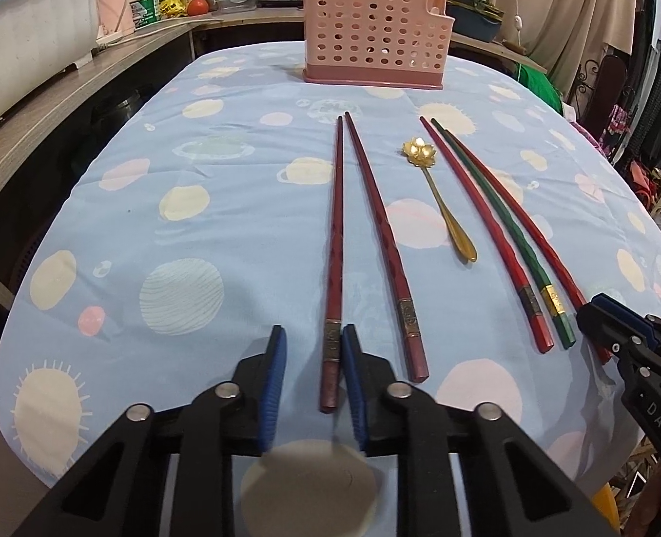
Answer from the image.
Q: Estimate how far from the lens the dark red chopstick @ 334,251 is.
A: 15.8 centimetres
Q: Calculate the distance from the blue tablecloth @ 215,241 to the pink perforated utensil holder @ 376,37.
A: 29.6 centimetres
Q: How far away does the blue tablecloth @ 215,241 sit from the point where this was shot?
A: 15.9 centimetres
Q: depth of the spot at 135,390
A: 10.7 centimetres
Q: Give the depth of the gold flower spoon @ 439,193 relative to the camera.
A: 19.5 centimetres
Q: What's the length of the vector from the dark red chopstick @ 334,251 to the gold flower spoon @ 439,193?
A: 9.4 centimetres
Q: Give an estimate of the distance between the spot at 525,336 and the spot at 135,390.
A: 19.4 centimetres
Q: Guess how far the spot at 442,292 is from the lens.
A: 14.8 centimetres
